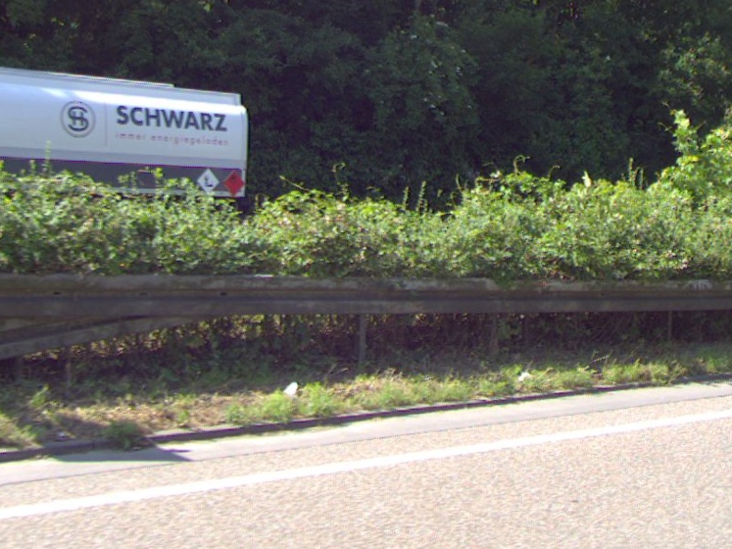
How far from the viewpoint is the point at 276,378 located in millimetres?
7458

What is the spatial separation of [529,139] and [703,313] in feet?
71.1

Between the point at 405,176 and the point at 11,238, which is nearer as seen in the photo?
the point at 11,238

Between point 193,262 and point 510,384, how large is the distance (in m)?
2.78

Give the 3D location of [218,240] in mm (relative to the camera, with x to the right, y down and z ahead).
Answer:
(-1202, -262, 7682)

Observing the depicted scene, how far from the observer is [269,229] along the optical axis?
26.7ft

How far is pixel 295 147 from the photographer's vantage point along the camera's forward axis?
15.9 m

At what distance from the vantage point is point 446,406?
24.4ft

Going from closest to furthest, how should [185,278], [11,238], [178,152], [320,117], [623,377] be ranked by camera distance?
[11,238], [185,278], [623,377], [178,152], [320,117]

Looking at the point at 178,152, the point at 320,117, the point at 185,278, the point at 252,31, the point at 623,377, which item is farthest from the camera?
the point at 320,117

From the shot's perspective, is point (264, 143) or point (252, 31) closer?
point (264, 143)

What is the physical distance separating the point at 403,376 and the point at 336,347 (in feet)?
3.12

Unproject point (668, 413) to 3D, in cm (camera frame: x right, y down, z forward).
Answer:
(222, 98, 747)

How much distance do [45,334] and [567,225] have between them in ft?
17.1

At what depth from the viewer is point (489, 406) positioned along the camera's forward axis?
298 inches

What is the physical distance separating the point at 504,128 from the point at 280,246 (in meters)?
23.7

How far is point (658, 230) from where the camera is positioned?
1013cm

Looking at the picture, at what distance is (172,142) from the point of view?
48.8 feet

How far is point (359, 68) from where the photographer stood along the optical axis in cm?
2693

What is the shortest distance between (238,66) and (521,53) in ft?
39.3

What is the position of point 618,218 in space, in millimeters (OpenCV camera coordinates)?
(2511, -557, 9964)

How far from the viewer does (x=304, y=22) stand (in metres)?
26.7

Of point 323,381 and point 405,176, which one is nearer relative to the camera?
point 323,381
